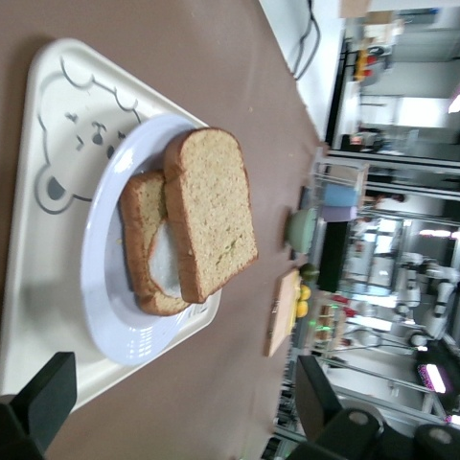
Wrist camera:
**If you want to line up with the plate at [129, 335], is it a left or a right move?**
Left

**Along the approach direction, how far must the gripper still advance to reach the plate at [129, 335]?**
About 172 millimeters

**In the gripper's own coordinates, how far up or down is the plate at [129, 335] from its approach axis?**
46 millimeters down

